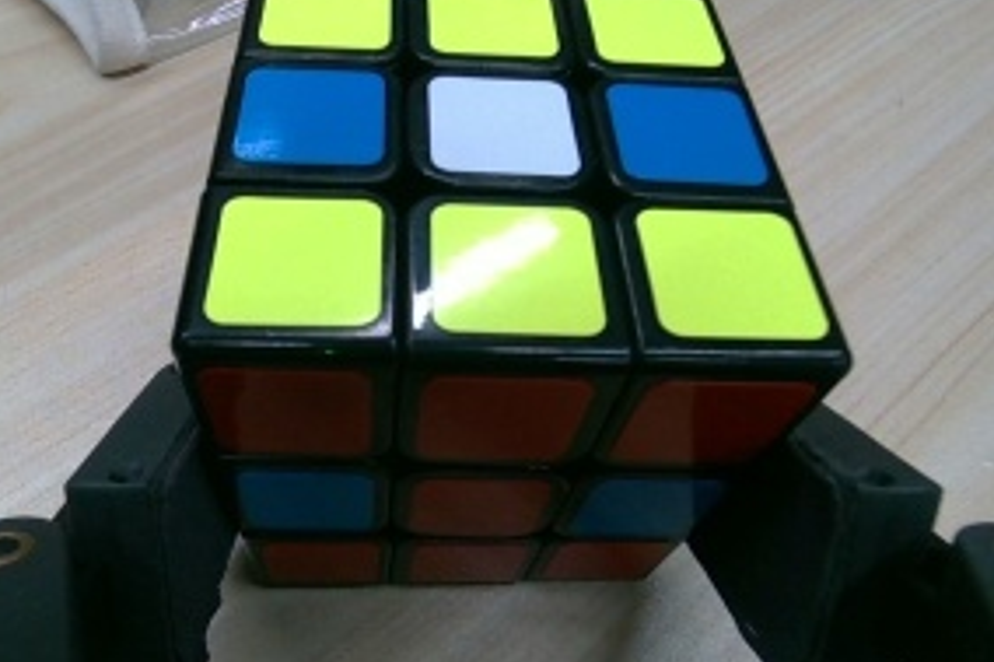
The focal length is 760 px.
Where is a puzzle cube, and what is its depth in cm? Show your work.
Pixel: (505, 327)
Edges: (187, 278), (820, 278)
Size in the image = 820 − 187 = 633 px
True size ≈ 5.4 cm
Distance from the camera = focal length × true size / size in the image = 760 × 5.4 / 633 = 6.5 cm
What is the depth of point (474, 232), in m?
0.066
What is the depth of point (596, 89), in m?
0.078
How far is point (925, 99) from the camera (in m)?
0.179
